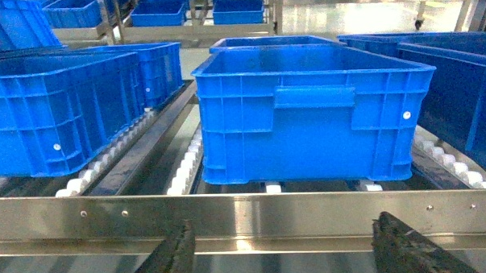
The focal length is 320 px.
### Along the gripper's axis, how far is the large blue ribbed plastic crate at <322, 110> ahead of the jaws?
A. 57.7 cm B. 33.6 cm C. 19.6 cm
B

### What side-to-side motion aligns the claw with the large blue ribbed plastic crate at <322, 110>?
A. right: 9.3 cm B. left: 9.3 cm
A

